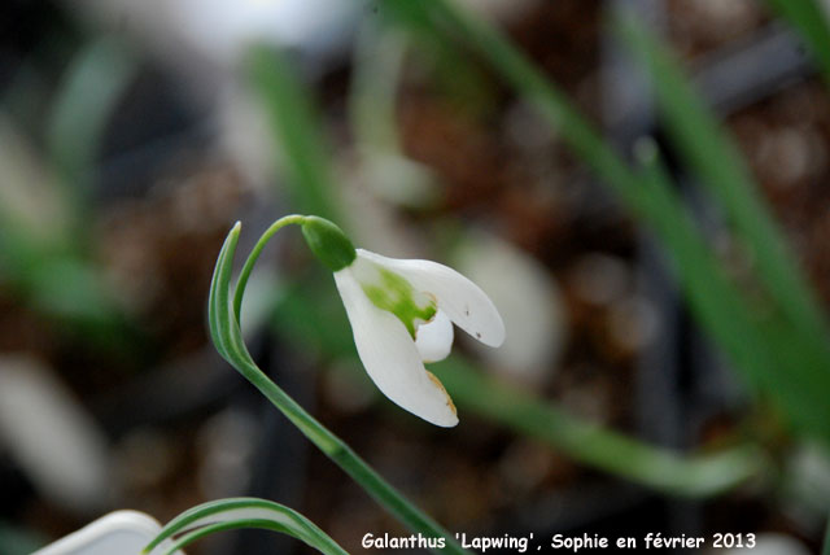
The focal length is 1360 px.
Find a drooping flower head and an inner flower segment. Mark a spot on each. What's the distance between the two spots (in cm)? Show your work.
Drooping flower head: at (403, 318), depth ≈ 14.6 cm
Inner flower segment: at (400, 298), depth ≈ 14.4 cm
Difference across the image ≈ 0.2 cm
Depth difference = 14.6 − 14.4 = 0.2 cm
Distance = √(difference across the image² + depth difference²) = √(0.2² + 0.2²) = 0.3 cm
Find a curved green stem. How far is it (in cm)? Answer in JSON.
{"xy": [256, 257], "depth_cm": 13.7}
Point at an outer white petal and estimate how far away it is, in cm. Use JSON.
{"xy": [393, 357], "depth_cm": 14.2}
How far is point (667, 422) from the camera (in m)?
0.285
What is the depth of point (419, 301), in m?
0.145
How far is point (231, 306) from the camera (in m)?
0.139
